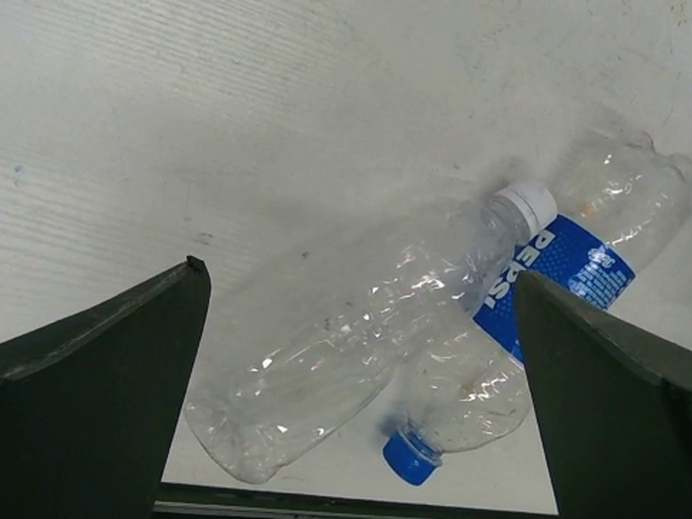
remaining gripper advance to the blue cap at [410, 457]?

1.1 centimetres

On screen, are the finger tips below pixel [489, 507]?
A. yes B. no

B. no

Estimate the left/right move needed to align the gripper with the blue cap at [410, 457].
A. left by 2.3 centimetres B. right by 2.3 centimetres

B. right by 2.3 centimetres

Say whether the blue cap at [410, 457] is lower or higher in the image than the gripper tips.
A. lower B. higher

A. lower

